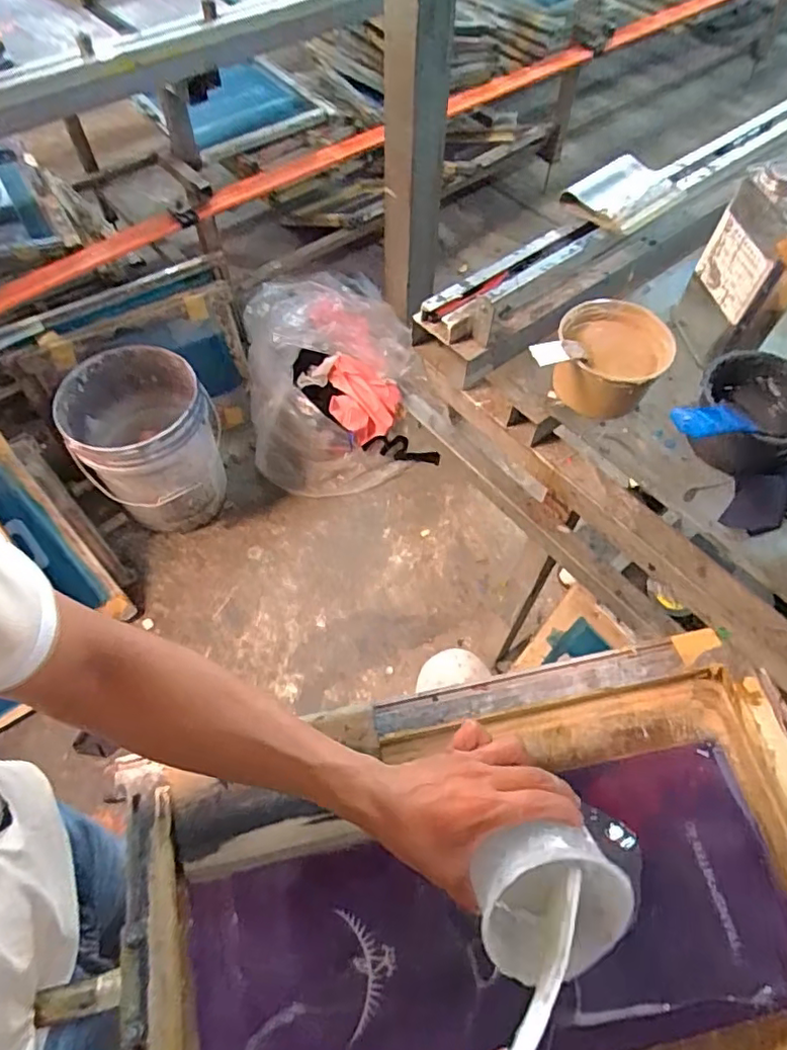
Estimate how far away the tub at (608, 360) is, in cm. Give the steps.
Edge pixels: (555, 365), (672, 364)
Actual size ≈ 12.8 cm
Apparent size = √((672 − 555)² + (365 − 364)²) = 117 px
Focal length ≈ 590 px
Distance = focal length × actual size ÷ apparent size = 590 × 12.8 ÷ 117 = 64.5 cm
